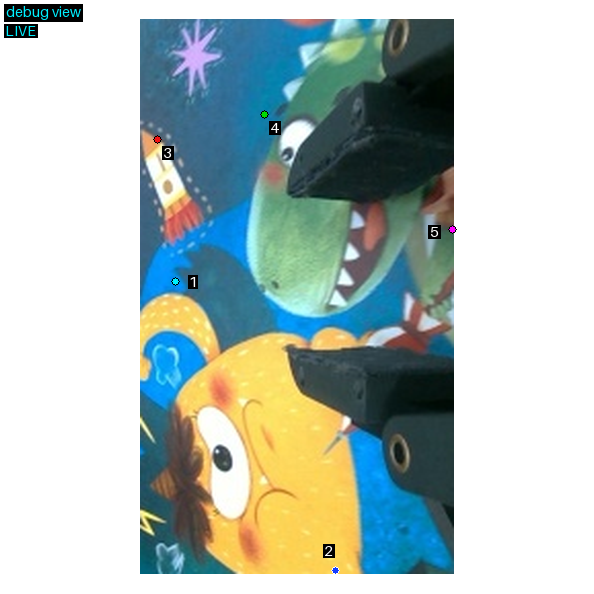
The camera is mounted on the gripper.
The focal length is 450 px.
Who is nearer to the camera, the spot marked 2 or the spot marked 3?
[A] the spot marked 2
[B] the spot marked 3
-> [A]
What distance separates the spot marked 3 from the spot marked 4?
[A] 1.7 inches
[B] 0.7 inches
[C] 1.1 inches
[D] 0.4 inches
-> [A]
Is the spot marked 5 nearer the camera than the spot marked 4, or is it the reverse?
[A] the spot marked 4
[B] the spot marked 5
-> [B]
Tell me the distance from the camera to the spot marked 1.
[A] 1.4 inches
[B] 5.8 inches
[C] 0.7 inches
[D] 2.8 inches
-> [B]
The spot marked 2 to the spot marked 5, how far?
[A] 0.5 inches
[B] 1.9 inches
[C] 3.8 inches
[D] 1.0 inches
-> [C]
